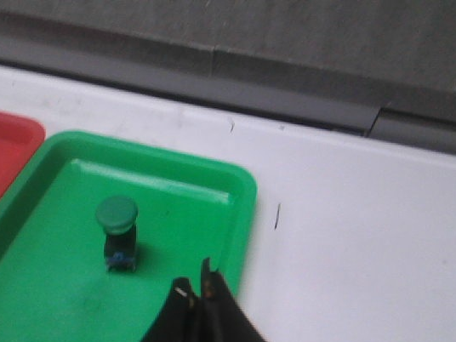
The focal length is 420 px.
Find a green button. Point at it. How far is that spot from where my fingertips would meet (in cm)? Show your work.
Where the fingertips would meet: pixel (202, 309), depth ≈ 11.7 cm
Green button: pixel (117, 210), depth ≈ 37.8 cm
Forward = object depth - fingertip depth = 37.8 - 11.7 = 26.1 cm
Right of the fingertips ≈ -6.9 cm
Down from the fingertips ≈ -1.7 cm
Straight-line distance = √(forward² + right² + down²) = √(26.1² + (-6.9)² + (-1.7)²) = 27.1 cm
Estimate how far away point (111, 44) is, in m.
0.57
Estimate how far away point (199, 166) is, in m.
0.49
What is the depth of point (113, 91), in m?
0.62
